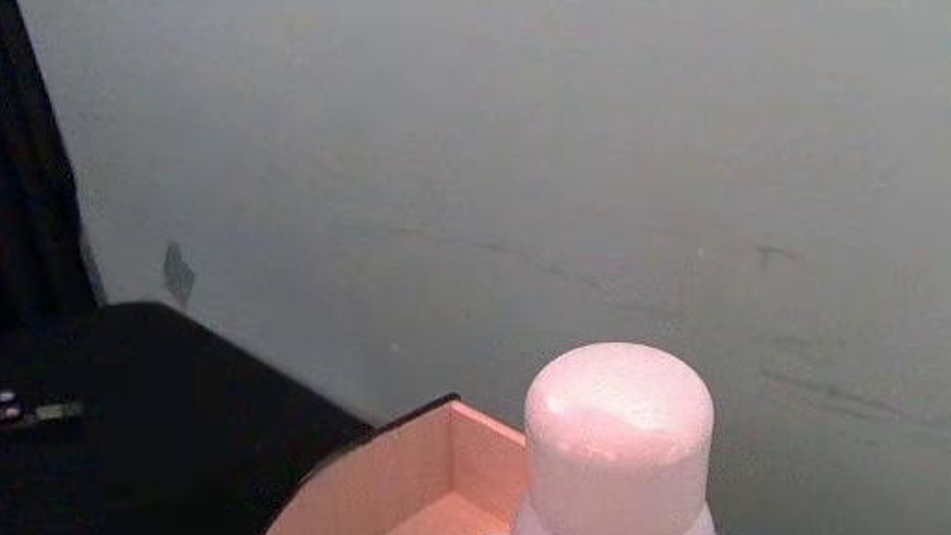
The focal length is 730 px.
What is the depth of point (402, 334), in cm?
52.7
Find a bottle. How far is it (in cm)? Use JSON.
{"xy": [613, 530], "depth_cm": 12.6}
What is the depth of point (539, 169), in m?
0.395
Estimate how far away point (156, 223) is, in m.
0.729
